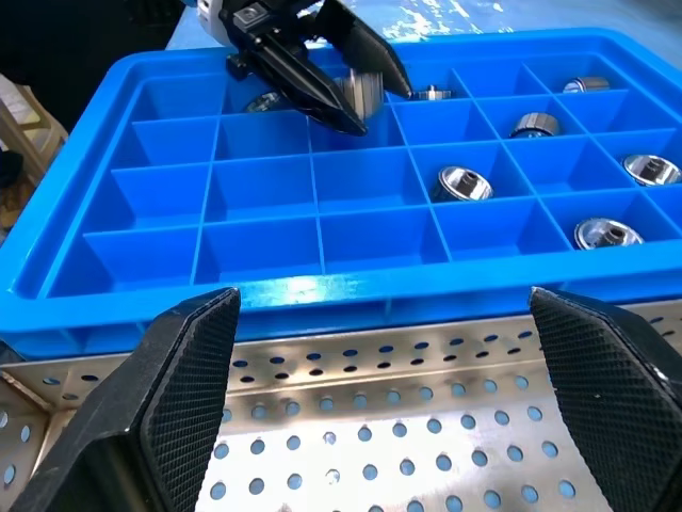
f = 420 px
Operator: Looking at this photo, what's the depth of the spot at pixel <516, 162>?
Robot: From the lens, the spot at pixel <516, 162> is about 229 mm away.
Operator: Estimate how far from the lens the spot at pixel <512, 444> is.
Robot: The depth of the spot at pixel <512, 444> is 171 mm.
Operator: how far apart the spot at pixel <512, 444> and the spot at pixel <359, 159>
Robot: In the real scene, the spot at pixel <512, 444> and the spot at pixel <359, 159> are separated by 160 mm, point to point.
